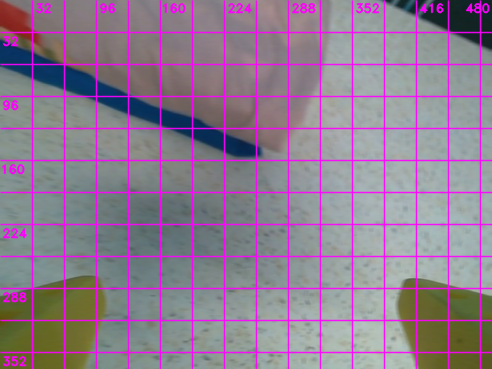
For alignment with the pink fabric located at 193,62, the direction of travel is left.
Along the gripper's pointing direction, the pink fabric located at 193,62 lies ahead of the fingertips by 11.7 cm.
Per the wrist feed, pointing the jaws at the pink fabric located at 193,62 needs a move up.
